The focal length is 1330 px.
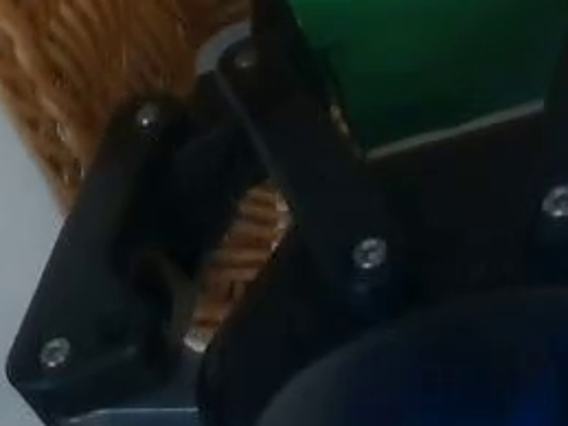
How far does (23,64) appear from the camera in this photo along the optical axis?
27.5 cm

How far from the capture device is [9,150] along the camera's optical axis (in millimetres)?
366

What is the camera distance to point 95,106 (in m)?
0.292

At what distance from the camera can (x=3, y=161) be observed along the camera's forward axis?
1.206 feet

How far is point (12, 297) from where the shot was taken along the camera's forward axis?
39.9 centimetres

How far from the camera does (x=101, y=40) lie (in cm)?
29.4

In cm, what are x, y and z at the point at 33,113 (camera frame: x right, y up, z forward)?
(-5.3, 2.1, 28.2)

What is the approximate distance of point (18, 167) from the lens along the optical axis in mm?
369

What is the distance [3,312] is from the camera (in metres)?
0.403

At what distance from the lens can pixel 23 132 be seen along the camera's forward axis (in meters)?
0.284
